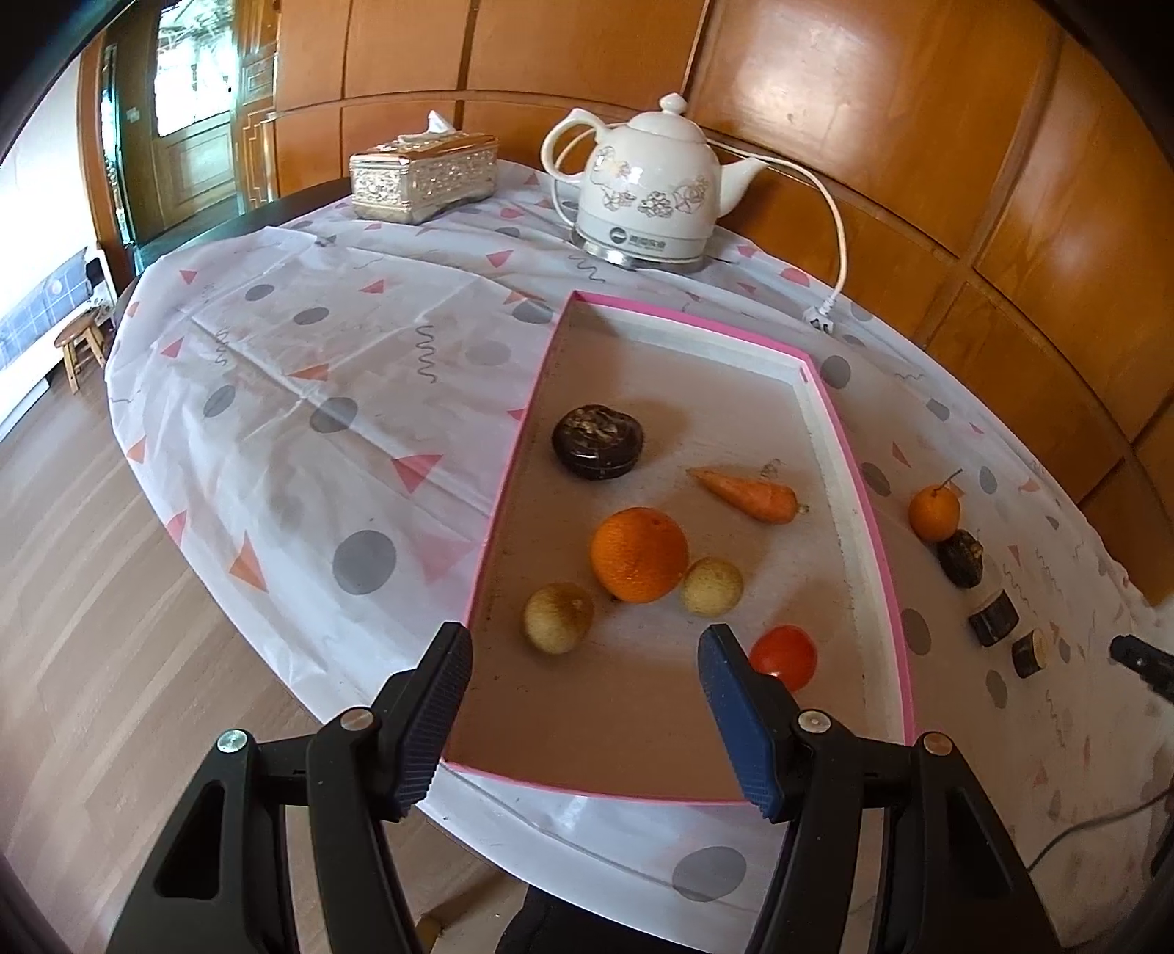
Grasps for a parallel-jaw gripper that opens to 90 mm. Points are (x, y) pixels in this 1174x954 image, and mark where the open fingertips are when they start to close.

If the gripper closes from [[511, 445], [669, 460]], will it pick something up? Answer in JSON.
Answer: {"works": false, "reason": "blocked"}

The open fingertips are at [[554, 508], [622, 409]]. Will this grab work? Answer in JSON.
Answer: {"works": true}

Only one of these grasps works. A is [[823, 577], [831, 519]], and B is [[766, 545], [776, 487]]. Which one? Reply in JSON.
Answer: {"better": "B", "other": "misses"}

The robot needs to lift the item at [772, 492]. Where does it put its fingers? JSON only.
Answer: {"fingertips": [[733, 524], [742, 476]]}

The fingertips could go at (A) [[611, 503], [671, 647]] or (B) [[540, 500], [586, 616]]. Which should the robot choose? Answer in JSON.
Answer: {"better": "A", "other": "slips"}

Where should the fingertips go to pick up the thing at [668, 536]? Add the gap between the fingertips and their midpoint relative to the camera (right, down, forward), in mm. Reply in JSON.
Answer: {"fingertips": [[566, 539], [695, 604]], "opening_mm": 62, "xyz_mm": [20, 26, 189]}

